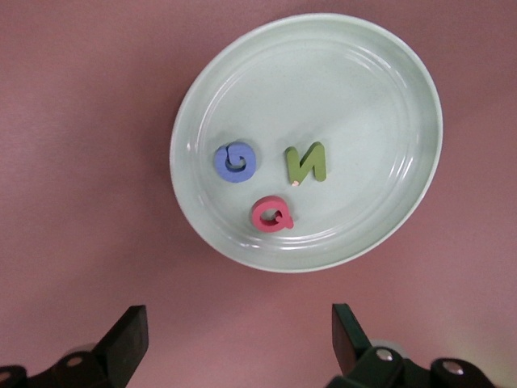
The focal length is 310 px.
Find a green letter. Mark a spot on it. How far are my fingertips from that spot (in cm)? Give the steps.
Where the fingertips would meet: at (239, 309), depth ≈ 16.4 cm
Green letter: at (313, 159), depth ≈ 24.0 cm
Forward = object depth - fingertip depth = 24.0 - 16.4 = 7.6 cm
Right of the fingertips ≈ 5.1 cm
Down from the fingertips ≈ -8.7 cm
Distance = √(forward² + right² + down²) = √(7.6² + 5.1² + (-8.7)²) = 12.6 cm
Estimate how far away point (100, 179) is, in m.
0.241
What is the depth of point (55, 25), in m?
0.189
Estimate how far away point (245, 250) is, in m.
0.267
